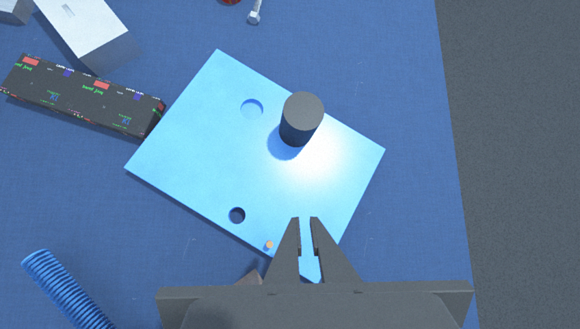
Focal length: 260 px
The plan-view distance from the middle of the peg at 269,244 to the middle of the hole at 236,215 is 41mm.
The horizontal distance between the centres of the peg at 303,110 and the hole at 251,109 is 52mm.
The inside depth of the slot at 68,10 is 3mm.
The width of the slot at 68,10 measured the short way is 5mm.
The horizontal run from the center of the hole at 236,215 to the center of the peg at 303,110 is 105mm.
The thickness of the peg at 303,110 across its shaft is 36mm.
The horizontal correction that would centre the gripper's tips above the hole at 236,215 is 51mm.
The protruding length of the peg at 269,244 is 13mm.
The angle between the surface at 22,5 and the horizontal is 90 degrees.
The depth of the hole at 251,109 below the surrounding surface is 7mm.
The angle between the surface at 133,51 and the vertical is 0 degrees.
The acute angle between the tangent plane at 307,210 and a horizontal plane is 0 degrees.
